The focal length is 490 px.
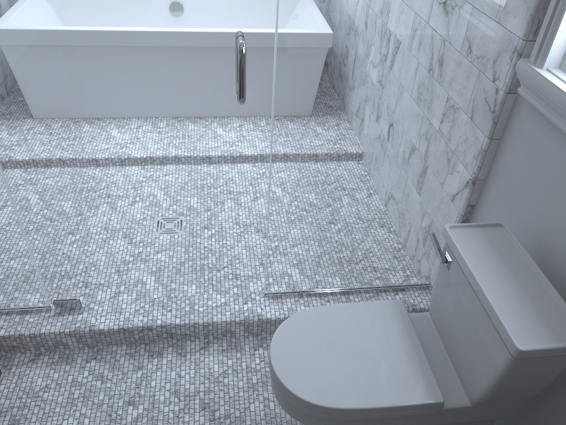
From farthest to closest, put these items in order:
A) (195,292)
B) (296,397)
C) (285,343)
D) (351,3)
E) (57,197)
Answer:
(351,3)
(57,197)
(195,292)
(285,343)
(296,397)

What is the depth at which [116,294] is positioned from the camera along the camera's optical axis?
3278 millimetres

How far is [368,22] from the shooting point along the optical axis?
14.9 feet

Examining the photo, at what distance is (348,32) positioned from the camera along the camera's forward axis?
482 centimetres

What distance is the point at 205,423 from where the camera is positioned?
1.68m

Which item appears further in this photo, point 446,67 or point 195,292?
point 446,67

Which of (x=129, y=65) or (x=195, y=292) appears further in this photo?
(x=129, y=65)

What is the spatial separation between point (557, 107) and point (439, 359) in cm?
78

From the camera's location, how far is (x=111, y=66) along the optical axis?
4109mm

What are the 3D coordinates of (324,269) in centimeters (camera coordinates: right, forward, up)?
(32, 380, -44)

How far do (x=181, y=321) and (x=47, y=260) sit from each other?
1927 mm

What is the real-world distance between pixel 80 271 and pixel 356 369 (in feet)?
8.28

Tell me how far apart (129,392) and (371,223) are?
2.79 meters

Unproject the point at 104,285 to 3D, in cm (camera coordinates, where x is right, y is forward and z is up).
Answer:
(-120, 329, -49)

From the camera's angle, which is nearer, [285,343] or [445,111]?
[285,343]

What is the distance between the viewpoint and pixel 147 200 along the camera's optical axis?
11.9 ft

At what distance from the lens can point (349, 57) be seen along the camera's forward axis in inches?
188

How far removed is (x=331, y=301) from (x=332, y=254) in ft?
6.15

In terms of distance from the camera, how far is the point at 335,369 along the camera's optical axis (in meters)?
1.34

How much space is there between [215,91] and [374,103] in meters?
1.42

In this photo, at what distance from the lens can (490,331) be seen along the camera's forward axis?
1.23 meters

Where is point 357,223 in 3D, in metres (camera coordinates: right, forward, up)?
(0.63, 4.10, -0.09)

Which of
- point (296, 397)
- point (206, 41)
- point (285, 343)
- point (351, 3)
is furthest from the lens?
point (351, 3)
